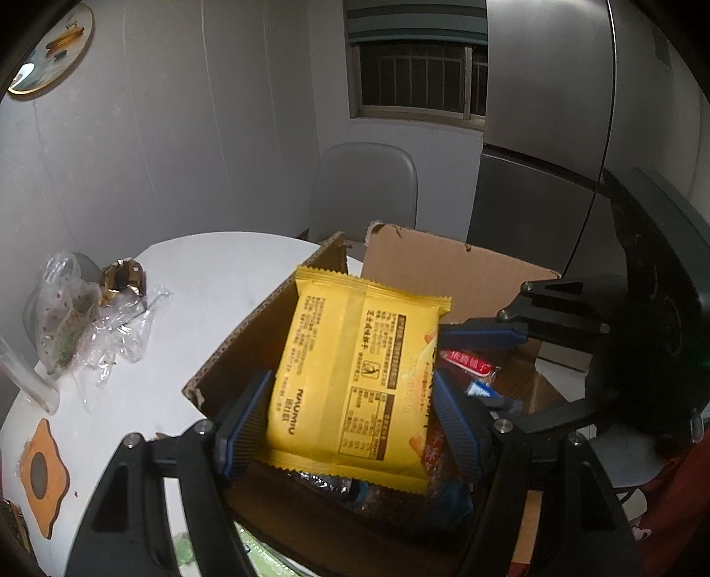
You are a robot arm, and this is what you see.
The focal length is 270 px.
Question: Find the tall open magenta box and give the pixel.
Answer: I can't answer that: there isn't a tall open magenta box in the photo.

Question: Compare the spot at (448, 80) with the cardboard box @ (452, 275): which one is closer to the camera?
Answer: The cardboard box @ (452, 275) is nearer.

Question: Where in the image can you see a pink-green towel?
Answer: I can't tell, because I don't see any pink-green towel.

